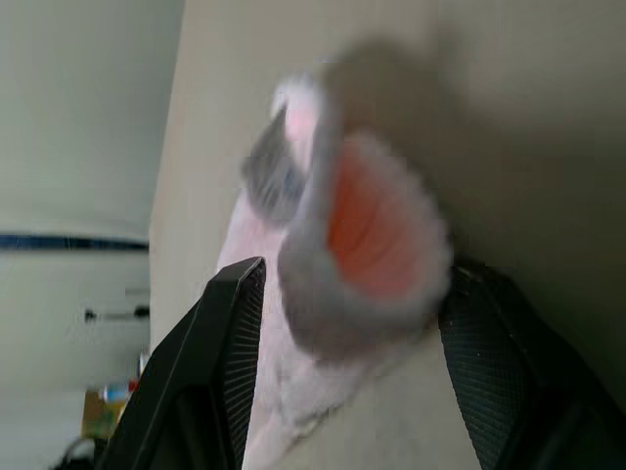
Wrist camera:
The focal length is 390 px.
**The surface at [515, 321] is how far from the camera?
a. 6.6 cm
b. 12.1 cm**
a.

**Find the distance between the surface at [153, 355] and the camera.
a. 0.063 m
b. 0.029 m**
a.

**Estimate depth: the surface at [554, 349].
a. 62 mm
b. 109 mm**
a.

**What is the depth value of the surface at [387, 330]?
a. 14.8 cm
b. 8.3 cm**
b.

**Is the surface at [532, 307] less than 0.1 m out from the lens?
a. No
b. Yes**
b.

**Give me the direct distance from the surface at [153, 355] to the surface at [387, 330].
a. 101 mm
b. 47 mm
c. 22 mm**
b.

